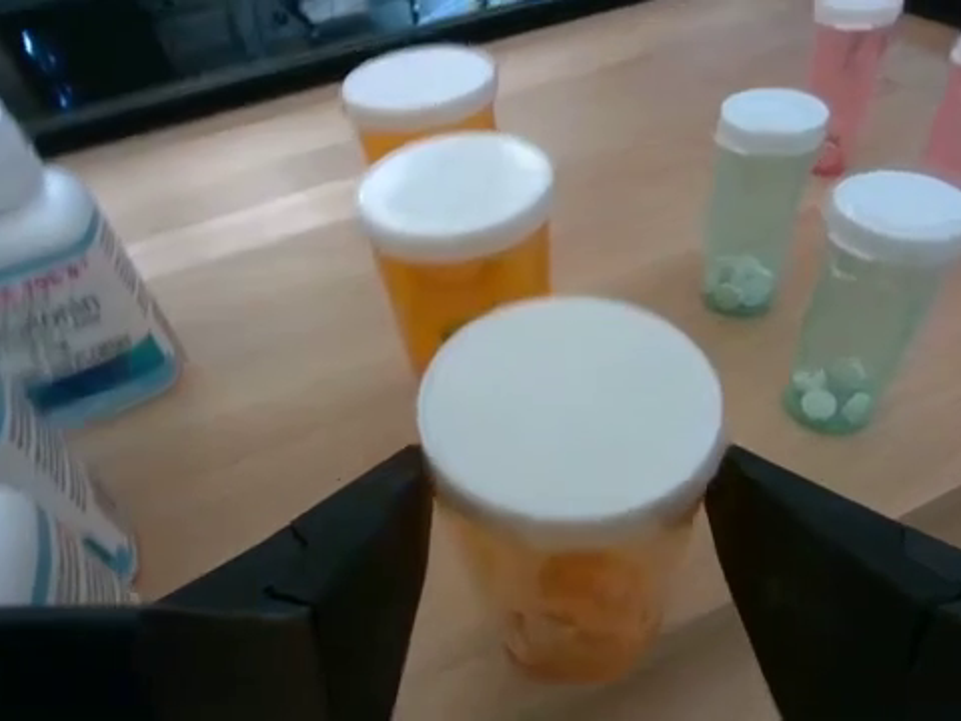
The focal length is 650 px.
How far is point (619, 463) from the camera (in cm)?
9.1
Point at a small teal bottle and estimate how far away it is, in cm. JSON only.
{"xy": [773, 119], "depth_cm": 16.0}
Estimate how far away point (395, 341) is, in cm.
20.6
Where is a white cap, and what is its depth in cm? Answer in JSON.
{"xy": [569, 403], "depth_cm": 9.9}
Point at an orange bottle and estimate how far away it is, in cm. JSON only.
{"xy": [417, 93], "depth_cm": 17.9}
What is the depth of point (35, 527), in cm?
10.1
